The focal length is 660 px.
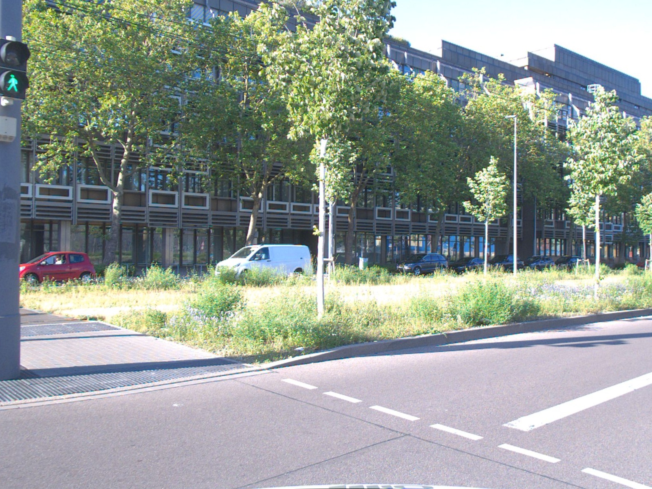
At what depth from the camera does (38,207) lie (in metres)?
42.5

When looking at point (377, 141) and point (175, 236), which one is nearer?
point (377, 141)

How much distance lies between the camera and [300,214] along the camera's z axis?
56545 millimetres

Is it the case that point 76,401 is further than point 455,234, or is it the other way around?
point 455,234

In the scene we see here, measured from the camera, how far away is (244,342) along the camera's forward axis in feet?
29.4

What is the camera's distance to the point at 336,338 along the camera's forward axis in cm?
905

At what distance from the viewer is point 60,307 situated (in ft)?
43.5

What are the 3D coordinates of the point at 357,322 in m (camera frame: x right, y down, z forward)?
(0.53, 1.23, 10.86)

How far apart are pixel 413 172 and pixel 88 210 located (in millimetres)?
22582

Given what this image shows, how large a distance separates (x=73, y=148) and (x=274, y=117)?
12.0 m

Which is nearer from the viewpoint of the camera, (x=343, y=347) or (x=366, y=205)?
(x=343, y=347)

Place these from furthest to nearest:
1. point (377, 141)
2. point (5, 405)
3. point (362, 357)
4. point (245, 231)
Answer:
point (245, 231), point (377, 141), point (362, 357), point (5, 405)

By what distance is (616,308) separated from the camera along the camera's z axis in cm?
1562

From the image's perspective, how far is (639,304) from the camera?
16.2 m

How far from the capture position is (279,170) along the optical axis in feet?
159

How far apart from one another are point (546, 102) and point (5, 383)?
212ft

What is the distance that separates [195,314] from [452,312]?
15.9 feet

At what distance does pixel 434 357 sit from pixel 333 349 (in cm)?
147

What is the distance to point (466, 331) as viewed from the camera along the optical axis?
10759 millimetres

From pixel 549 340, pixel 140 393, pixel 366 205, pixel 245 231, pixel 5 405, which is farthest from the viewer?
pixel 366 205

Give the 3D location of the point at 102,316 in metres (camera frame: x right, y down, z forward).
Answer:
(-4.03, 1.23, 11.99)

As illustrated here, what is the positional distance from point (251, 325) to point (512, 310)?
17.8ft

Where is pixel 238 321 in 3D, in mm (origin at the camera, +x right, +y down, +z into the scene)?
(-1277, 1079, 9734)
